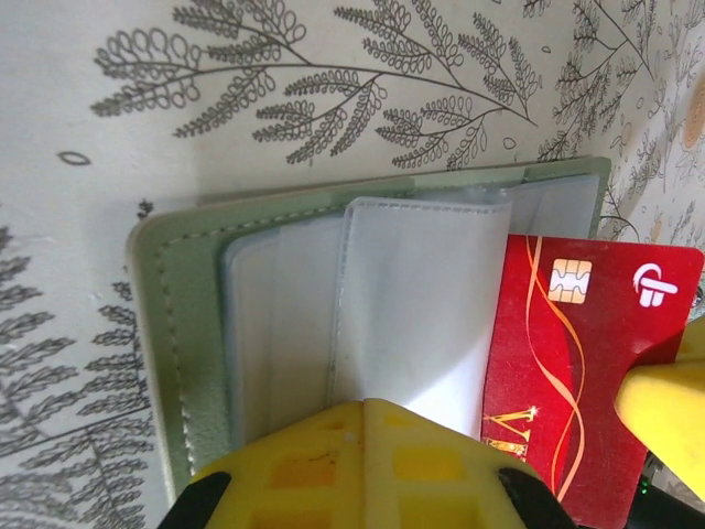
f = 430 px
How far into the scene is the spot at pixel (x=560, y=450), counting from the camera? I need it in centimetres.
11.8 centimetres.
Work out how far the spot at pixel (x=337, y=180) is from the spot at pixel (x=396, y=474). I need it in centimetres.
5.3 centimetres.
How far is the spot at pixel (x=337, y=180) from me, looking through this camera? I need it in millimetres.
82 millimetres.
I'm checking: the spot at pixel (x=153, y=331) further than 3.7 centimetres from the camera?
Yep.
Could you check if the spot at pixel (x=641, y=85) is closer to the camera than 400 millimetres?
Yep.
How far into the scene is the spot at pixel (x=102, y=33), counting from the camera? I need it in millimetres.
52 millimetres.
